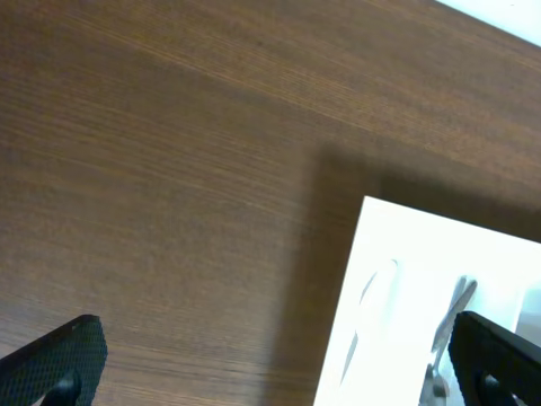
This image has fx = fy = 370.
depth of point (216, 223)
Report lengths in cm. Answer in JSON. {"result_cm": 33.1}
the camera and point (443, 305) more than 90 centimetres apart? Answer in JSON. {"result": false}
If I'm looking through this camera, how far away is point (370, 130), in cm? Answer in JSON. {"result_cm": 35.5}
Looking at this photo, what's the depth of point (152, 131), in cm? Answer in JSON. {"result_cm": 32.0}
Tell me the distance from the viewpoint to point (306, 359). Report lengths in cm. Answer in JSON. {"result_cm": 34.7}
Work out how far point (354, 54) is from the camera's viewpoint. Report lengths in cm. Answer in JSON. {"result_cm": 35.1}
